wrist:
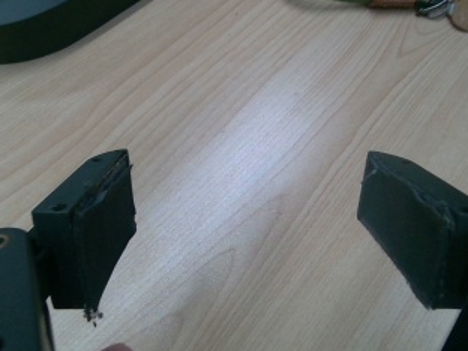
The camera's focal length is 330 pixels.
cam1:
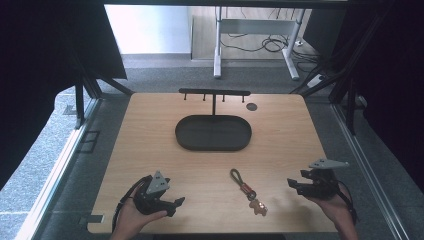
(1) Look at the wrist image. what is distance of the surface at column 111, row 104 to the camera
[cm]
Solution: 20.8
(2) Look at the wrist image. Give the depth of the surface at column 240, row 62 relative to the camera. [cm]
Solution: 22.5
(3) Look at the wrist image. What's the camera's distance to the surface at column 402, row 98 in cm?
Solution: 21.3
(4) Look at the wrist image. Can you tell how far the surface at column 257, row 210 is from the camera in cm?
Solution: 17.7
